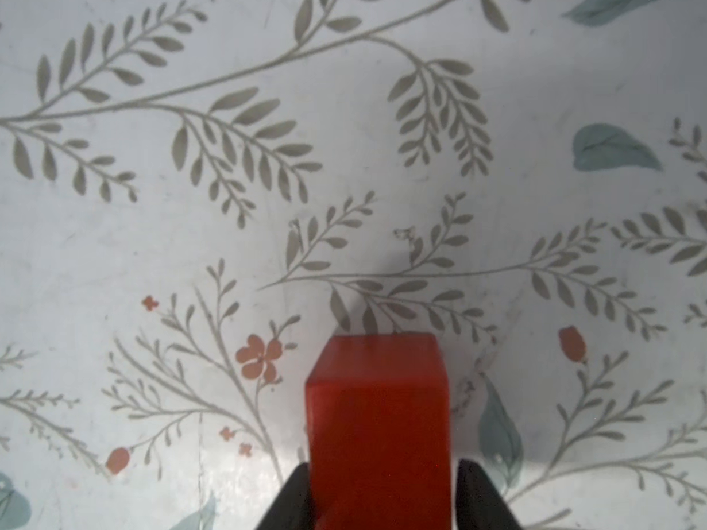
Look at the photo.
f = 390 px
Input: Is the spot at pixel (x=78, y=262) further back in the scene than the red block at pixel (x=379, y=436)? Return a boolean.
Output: True
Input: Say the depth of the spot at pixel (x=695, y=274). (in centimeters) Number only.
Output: 9.4
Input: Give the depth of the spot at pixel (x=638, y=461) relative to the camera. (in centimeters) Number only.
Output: 10.1
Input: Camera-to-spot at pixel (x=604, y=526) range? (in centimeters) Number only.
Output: 10.4
